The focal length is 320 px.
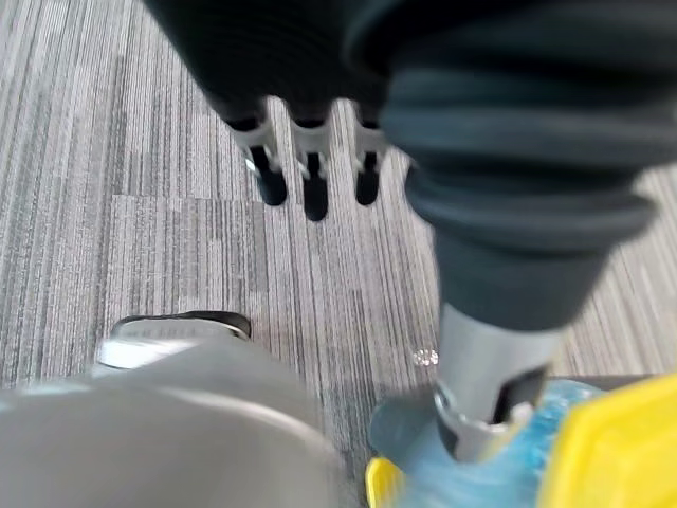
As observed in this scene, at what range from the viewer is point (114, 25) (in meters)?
0.580

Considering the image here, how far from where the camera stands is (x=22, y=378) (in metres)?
0.408

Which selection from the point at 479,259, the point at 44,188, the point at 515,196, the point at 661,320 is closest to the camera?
the point at 515,196

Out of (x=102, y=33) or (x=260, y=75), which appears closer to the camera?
(x=260, y=75)

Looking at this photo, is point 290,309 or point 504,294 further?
point 290,309

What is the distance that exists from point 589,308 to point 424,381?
1.768 ft

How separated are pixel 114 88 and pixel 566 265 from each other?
721 mm

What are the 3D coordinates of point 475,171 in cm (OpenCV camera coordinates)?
(2.5, -1.8, 6.2)

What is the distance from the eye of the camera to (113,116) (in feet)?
1.758

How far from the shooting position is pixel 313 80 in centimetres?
6.7

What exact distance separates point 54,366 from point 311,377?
0.353m

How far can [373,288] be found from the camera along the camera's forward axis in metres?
0.622

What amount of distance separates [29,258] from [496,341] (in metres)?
0.604

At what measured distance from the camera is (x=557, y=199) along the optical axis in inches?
2.53

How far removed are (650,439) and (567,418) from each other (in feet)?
0.164

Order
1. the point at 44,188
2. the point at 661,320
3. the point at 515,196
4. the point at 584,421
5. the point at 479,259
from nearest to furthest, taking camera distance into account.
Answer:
the point at 515,196
the point at 479,259
the point at 584,421
the point at 44,188
the point at 661,320

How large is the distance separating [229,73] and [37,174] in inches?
24.08

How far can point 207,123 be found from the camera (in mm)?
591

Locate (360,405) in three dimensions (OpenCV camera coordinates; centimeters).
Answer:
(1.9, 24.8, 55.1)

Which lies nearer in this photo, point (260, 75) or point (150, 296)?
point (260, 75)

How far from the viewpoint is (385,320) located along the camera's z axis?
0.613m

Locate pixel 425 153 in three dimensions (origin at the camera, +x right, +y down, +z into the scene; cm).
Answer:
(1.5, -2.1, 6.1)

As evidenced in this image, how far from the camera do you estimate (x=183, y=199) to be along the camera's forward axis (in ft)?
1.766
